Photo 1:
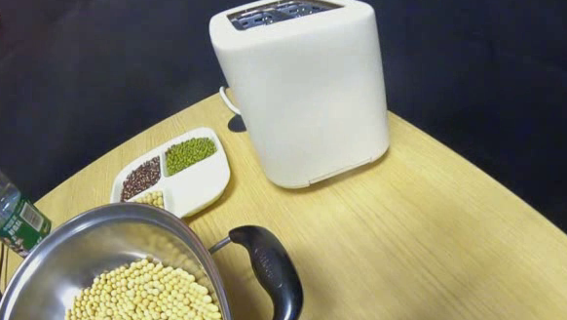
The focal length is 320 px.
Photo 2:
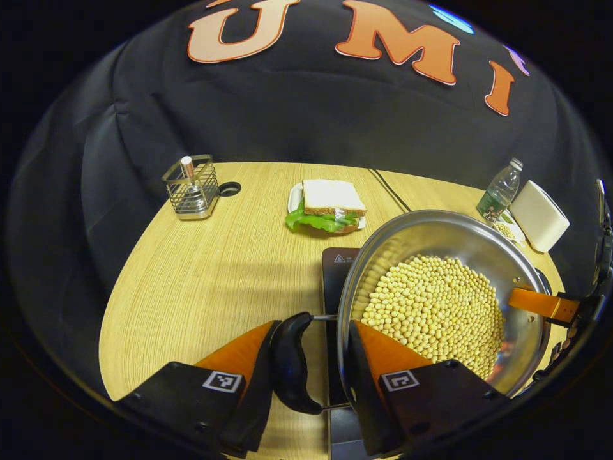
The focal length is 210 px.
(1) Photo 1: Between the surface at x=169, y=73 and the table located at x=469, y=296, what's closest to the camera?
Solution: The table located at x=469, y=296.
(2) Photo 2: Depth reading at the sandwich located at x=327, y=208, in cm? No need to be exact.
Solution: 32 cm.
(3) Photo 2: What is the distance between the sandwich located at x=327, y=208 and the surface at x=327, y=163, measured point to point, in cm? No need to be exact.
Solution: 28 cm.
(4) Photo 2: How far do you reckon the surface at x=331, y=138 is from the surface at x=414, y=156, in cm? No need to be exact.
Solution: 25 cm.
